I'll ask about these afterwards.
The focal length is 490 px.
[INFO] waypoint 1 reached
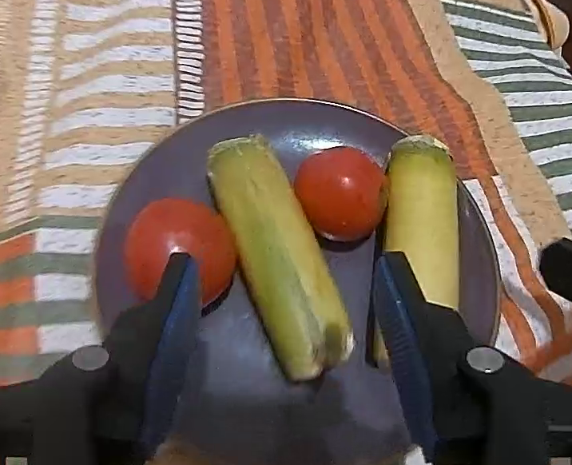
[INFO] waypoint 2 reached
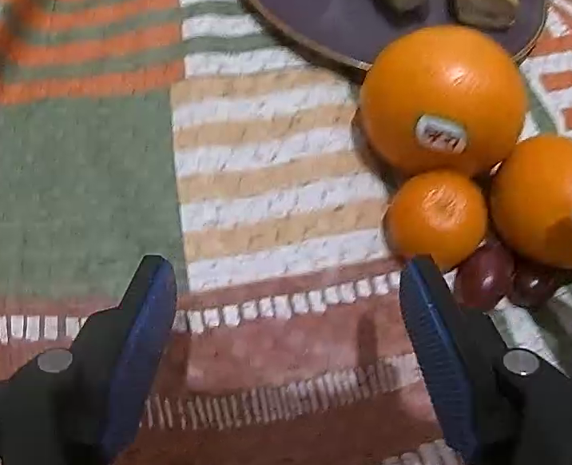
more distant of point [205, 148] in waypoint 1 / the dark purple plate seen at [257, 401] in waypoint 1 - Point [205, 148] in waypoint 1
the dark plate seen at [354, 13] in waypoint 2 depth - 24.3 cm
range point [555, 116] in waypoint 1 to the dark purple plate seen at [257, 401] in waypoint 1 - 28.8 cm
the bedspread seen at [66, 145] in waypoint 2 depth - 20.0 cm
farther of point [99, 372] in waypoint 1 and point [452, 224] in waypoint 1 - Point [452, 224] in waypoint 1
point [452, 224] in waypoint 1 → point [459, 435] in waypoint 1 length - 16.7 cm
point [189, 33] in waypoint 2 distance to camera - 22.7 cm
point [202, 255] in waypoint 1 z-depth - 20.0 cm
